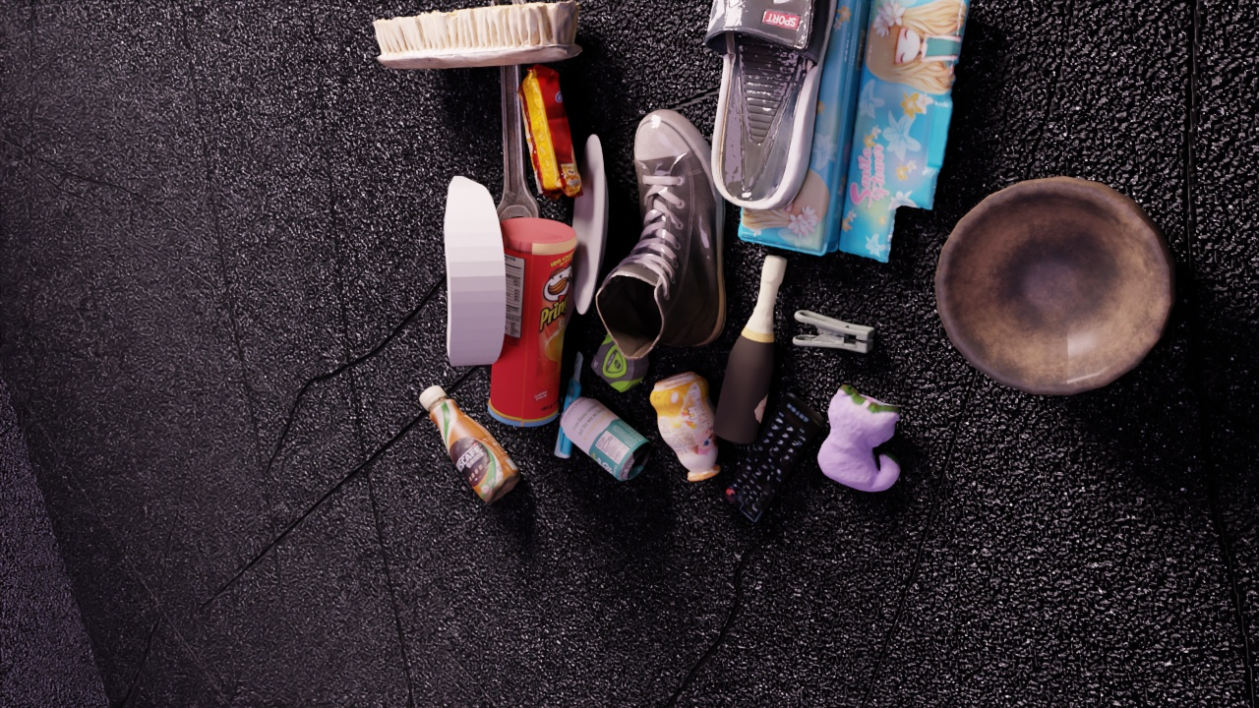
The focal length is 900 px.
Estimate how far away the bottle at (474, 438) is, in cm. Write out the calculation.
Edge pixels: (426, 389), (506, 494)
True size across the view ≈ 17.0 cm
Size in the image = √((506 - 426)² + (494 - 389)²) = 132 px
Depth = focal length × true size / size in the image = 900 × 17.0 / 132 = 115.9 cm
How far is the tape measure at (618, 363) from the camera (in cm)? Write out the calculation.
Edge pixels: (594, 355), (642, 380)
True size across the view ≈ 5.9 cm
Size in the image = √((642 - 594)² + (380 - 355)²) = 54 px
Depth = focal length × true size / size in the image = 900 × 5.9 / 54 = 98.3 cm
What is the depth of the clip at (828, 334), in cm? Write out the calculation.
Edge pixels: (795, 319), (874, 328)
True size across the view ≈ 7.3 cm
Size in the image = √((874 - 795)² + (328 - 319)²) = 80 px
Depth = focal length × true size / size in the image = 900 × 7.3 / 80 = 82.1 cm
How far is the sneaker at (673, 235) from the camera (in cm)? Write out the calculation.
Edge pixels: (656, 110), (661, 345)
True size across the view ≈ 22.5 cm
Size in the image = √((661 - 656)² + (345 - 110)²) = 235 px
Depth = focal length × true size / size in the image = 900 × 22.5 / 235 = 86.2 cm
